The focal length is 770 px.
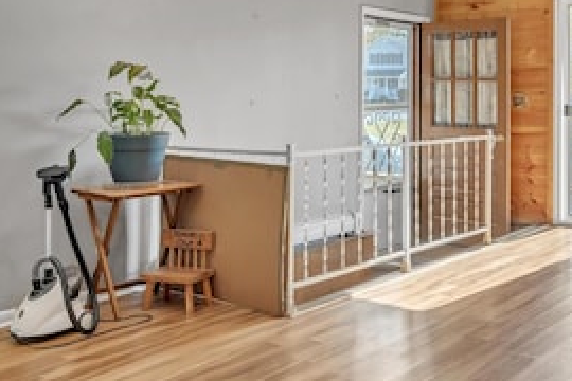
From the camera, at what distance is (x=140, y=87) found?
445cm

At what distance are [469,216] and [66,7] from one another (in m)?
3.77

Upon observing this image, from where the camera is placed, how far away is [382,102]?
6.87 metres

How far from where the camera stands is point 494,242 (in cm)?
604

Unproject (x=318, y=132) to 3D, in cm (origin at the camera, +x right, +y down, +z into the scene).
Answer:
(26, -45, 597)

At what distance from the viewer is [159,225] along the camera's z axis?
16.1 ft

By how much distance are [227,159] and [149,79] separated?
658mm

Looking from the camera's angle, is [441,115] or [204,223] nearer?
[204,223]

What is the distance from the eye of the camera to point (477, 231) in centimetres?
590

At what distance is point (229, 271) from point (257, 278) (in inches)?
8.6

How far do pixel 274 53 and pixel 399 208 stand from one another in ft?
6.62

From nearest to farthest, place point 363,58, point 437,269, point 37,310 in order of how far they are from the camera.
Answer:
point 37,310, point 437,269, point 363,58

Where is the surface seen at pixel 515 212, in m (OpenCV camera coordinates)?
(2.06, 0.21, 6.77)

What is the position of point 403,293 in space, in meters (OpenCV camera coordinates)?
(0.70, 0.60, 4.59)

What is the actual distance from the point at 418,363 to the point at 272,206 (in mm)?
1176

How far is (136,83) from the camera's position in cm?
467

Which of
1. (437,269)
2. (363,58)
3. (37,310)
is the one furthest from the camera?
(363,58)

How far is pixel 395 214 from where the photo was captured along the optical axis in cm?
686

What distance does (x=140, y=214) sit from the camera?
4818 millimetres

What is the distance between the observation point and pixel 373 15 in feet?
21.1

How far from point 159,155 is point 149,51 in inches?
30.9

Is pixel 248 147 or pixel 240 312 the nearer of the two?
pixel 240 312
